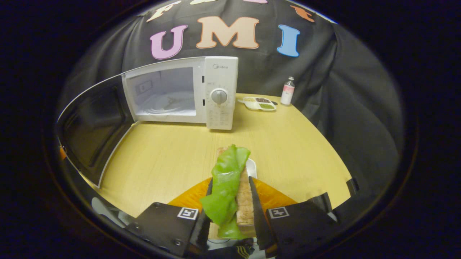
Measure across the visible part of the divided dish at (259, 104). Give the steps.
True span ≈ 19.9 cm
Opposite edges: (239, 102), (276, 106)
Apparent span = sqrt((276 - 239)^2 + (106 - 102)^2) = 37 px
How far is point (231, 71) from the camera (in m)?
0.246
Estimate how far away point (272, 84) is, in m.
0.676
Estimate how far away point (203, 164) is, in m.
0.269
